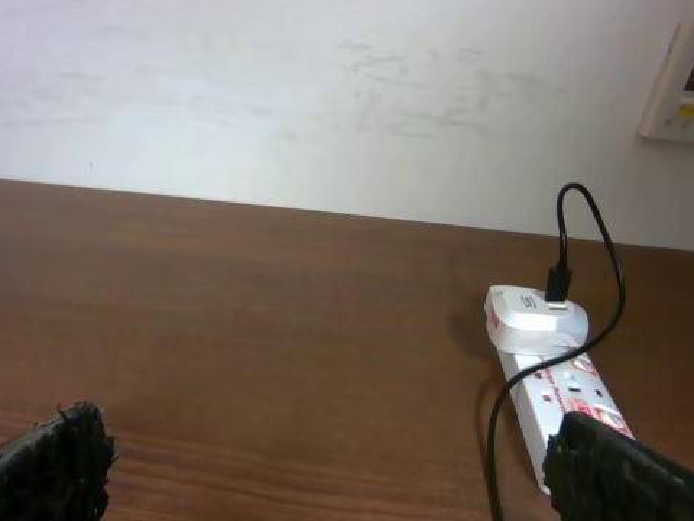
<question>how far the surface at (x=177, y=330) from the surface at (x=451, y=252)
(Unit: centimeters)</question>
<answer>32.1 centimetres</answer>
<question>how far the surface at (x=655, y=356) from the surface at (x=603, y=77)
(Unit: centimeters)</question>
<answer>31.1 centimetres</answer>
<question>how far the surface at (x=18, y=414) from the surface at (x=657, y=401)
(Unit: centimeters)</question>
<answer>46.1 centimetres</answer>
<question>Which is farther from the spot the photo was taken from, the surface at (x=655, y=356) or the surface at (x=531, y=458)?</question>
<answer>The surface at (x=655, y=356)</answer>
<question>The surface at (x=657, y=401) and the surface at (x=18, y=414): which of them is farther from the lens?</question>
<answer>The surface at (x=657, y=401)</answer>
